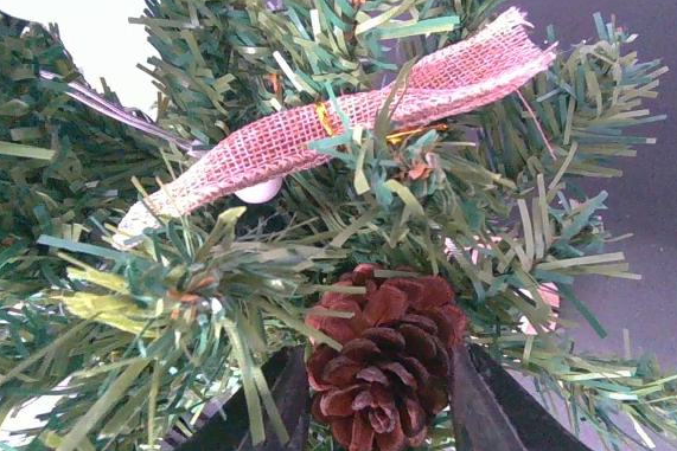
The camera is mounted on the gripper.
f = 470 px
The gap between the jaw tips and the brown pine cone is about 0.5 cm.
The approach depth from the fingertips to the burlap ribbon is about 5.2 cm.
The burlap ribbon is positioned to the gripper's right.
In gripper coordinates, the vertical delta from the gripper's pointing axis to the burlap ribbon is 5.1 cm up.
